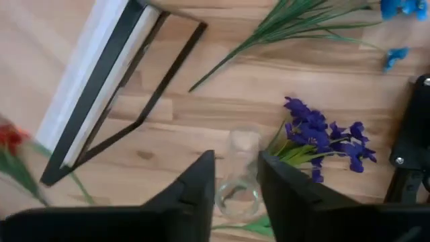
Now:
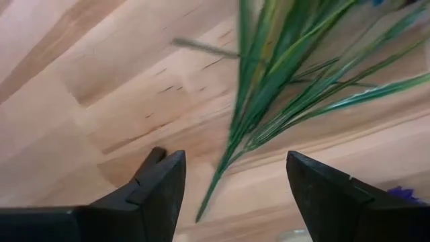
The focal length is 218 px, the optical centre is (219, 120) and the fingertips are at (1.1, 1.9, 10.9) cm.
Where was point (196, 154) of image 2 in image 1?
[223, 39]
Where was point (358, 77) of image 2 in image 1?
[333, 26]
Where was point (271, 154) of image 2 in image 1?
[267, 59]
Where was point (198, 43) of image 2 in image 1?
out of view
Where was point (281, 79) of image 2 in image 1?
[308, 4]
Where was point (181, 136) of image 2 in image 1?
[224, 21]
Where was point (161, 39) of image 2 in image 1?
out of view
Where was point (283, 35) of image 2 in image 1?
out of view
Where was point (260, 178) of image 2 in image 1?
[251, 74]
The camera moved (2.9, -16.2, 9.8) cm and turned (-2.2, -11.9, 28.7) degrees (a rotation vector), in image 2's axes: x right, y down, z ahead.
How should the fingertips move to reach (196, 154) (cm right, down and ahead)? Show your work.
Same point in image 1: (223, 39)
Lens distortion: small
Without the rotation = (223, 39) rotated by (2.2, 11.9, -28.7) degrees = (225, 26)
Shift in y = 26 - 154 = -128 px
Pixels from centre = 26 - 120 = -94 px
Depth = (focal length * move down - pixels from centre * move ahead) / shift = (218 * (-16.2) - (-94) * 9.8) / (-128) = (-3531.6 - (-921.2)) / (-128) = -2610.4 / (-128) = 20.4 cm
Right of the camera = (x - centre x) * depth / focal length = (196 - 219) * 20.4 / 218 = -2.2 cm
Down from the camera = (y - centre y) * depth / focal length = (154 - 120) * 20.4 / 218 = 3.2 cm
Offset = (right, down, depth) - fingertips = (-2.2, 3.2, 20.4) - (1.1, 1.9, 10.9) = (-3.3, 1.3, 9.5) cm
Between the fingers? no
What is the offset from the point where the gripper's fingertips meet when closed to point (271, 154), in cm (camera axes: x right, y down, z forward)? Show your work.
Same point in image 1: (267, 59)
Lens distortion: small
Without the rotation = (267, 59) rotated by (2.2, 11.9, -28.7) degrees = (275, 18)
Shift in y = 18 - 154 = -136 px
Pixels from centre = 18 - 120 = -102 px
Depth = (focal length * move down - pixels from centre * move ahead) / shift = (218 * (-16.2) - (-102) * 9.8) / (-136) = (-3531.6 - (-999.6)) / (-136) = -2532 / (-136) = 18.6 cm
Right of the camera = (x - centre x) * depth / focal length = (271 - 219) * 18.6 / 218 = 4.4 cm
Down from the camera = (y - centre y) * depth / focal length = (154 - 120) * 18.6 / 218 = 2.9 cm
Offset = (right, down, depth) - fingertips = (4.4, 2.9, 18.6) - (1.1, 1.9, 10.9) = (3.3, 1.0, 7.7) cm
Between the fingers? no
